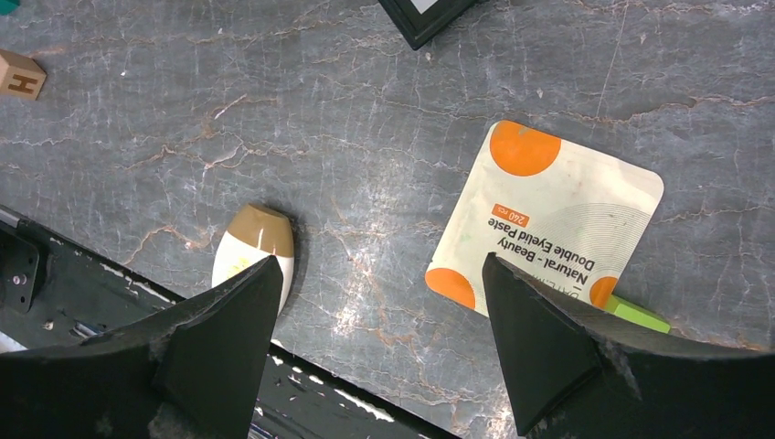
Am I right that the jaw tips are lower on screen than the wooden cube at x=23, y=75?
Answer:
yep
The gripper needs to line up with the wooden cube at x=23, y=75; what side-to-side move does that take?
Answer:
left by 326 mm
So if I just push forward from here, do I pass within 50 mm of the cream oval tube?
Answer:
nope
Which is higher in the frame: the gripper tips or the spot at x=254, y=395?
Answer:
the gripper tips
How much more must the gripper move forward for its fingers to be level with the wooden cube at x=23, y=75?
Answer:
244 mm
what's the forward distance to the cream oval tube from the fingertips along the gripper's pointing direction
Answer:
78 mm
